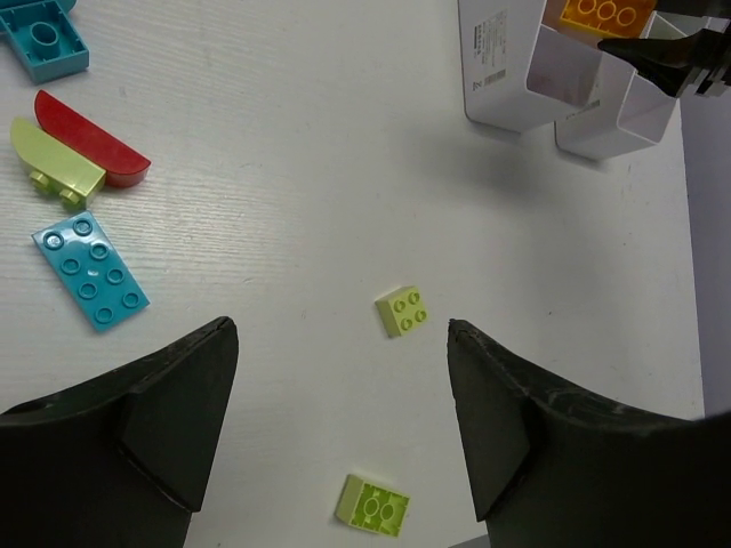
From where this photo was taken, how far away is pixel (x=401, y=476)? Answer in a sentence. The camera is separated from pixel (x=401, y=476) by 37.2 centimetres.
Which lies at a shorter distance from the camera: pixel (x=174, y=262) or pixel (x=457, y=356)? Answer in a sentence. Depth-wise, of pixel (x=174, y=262) and pixel (x=457, y=356), the nearer is pixel (x=457, y=356).
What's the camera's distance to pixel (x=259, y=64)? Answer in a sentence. The distance from the camera to pixel (x=259, y=64) is 33.5 centimetres.
